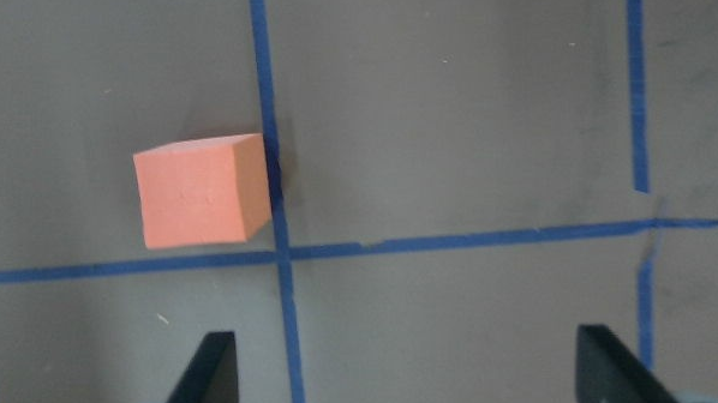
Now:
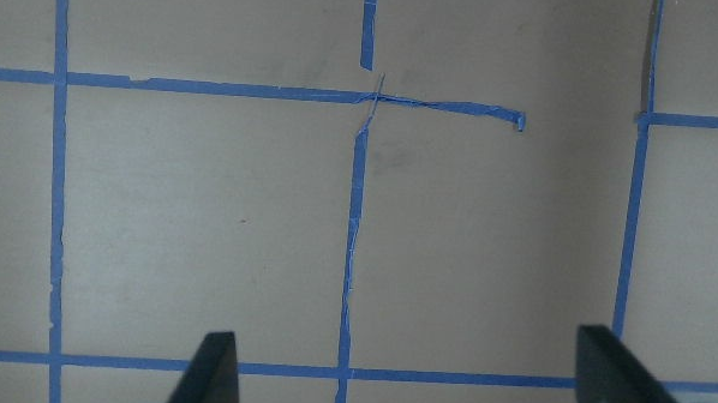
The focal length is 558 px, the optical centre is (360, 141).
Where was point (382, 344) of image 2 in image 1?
out of view
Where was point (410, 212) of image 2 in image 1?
[715, 355]
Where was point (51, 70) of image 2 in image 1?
[272, 248]
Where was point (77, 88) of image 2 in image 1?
[302, 263]
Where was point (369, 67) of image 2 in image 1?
[645, 189]
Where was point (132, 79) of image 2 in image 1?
[363, 245]
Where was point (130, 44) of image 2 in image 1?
[355, 205]
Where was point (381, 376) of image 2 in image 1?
out of view
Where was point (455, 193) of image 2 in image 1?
out of view
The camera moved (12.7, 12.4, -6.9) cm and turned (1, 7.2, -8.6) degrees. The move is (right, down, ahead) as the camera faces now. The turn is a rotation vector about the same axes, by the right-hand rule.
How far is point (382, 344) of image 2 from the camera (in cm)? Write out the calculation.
Same point in image 1: out of view, so can't triangulate
Depth by eye ≈ 48.1 cm
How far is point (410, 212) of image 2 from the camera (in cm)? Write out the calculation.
Same point in image 1: (715, 355)
Lens distortion: small
Without the rotation = (715, 355) rotated by (-1, -7.2, 8.6) degrees = (592, 395)
Shift in y = 395 − 212 = 183 px
Pixels from centre = 395 − 141 = 254 px
Depth = (focal length × move down − pixels from centre × move ahead) ÷ shift = (558 × 12.4 − 254 × (-6.9)) ÷ 183 = (6919.2 − (-1752.6)) ÷ 183 = 8671.8 ÷ 183 = 47.4 cm
